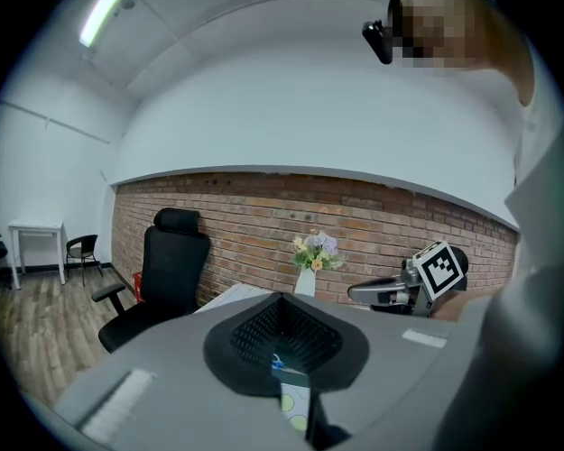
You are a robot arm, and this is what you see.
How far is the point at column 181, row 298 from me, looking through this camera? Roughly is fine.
From the viewpoint of this photo, the point at column 181, row 298 is 27 in away.
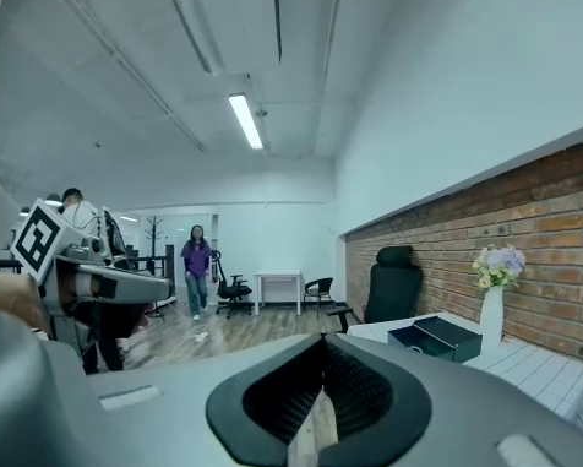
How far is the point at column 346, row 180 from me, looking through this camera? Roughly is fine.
From the viewpoint of this photo, the point at column 346, row 180 is 109 in away.
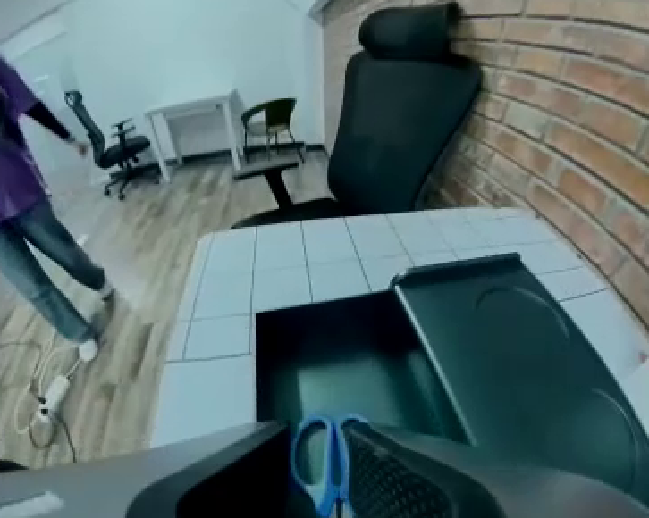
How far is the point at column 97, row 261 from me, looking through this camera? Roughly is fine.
From the viewpoint of this photo, the point at column 97, row 261 is 62 in away.
